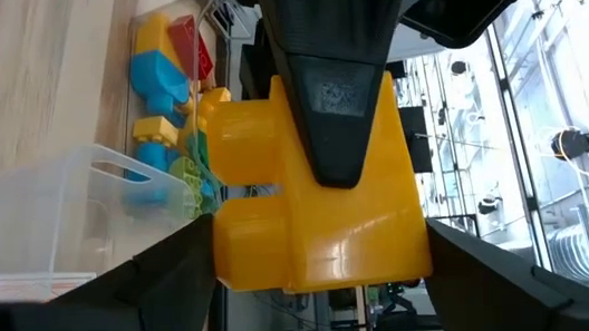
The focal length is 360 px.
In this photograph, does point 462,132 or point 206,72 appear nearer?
point 206,72

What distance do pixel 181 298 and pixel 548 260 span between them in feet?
14.436

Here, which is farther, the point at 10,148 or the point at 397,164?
the point at 10,148

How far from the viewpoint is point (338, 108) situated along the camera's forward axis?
9.7 centimetres

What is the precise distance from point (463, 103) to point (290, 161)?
5080 millimetres

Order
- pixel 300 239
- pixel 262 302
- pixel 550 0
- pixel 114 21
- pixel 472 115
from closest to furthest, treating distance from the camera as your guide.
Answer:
pixel 300 239 → pixel 114 21 → pixel 262 302 → pixel 550 0 → pixel 472 115

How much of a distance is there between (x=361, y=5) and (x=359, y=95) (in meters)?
0.025

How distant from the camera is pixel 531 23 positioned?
4.013m

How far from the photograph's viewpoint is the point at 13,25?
0.255 metres

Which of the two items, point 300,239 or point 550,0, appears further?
point 550,0

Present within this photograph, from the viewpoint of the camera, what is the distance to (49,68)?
0.918 feet

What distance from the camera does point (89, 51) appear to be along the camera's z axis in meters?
0.325

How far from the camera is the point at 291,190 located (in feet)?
0.317

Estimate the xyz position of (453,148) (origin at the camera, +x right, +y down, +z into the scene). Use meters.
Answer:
(1.982, -0.208, 4.570)

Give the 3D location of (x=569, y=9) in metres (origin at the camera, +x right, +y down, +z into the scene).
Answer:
(2.611, -1.483, 3.501)

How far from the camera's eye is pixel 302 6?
0.318 feet

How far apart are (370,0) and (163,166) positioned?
0.307 metres

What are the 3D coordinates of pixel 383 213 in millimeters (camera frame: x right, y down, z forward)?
(24, 13, 97)

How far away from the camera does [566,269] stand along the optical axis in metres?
3.357

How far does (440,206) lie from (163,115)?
14.939 feet

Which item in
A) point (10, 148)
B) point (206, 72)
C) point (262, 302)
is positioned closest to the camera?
point (10, 148)

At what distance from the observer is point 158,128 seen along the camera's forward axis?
36.1 centimetres

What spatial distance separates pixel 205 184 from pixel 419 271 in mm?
323
